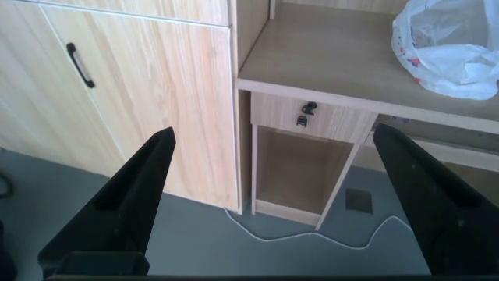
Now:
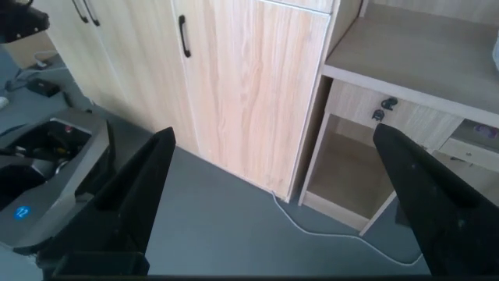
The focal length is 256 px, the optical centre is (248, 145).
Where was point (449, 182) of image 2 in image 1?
on the gripper
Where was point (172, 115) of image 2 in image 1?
[96, 148]
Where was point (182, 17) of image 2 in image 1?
[70, 45]
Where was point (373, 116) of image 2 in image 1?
[298, 122]
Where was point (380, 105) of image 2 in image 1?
[301, 111]
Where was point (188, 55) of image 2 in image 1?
[91, 86]
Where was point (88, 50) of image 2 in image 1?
out of view
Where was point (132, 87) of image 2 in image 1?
[40, 125]
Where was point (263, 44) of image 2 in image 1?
[168, 64]
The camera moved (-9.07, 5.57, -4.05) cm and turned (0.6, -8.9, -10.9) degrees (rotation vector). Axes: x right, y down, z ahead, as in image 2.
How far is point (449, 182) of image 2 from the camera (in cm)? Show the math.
In image 1: it moves with the camera, so can't triangulate
Depth: about 8.7 cm
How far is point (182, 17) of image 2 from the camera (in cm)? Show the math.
In image 1: (70, 45)
Lens distortion: small
Corrected for the turn = (70, 45) rotated by (-0.6, 8.9, 10.9) degrees = (143, 31)
Parallax in x = 143 - 182 = -39 px
Pixels from centre = 143 - 248 = -105 px
Depth = (focal length * move right - pixels from centre * move ahead) / parallax = (256 * (-9.07) - (-105) * (-4.05)) / (-39) = (-2321.92 - 425.25) / (-39) = -2747.17 / (-39) = 70.4 cm
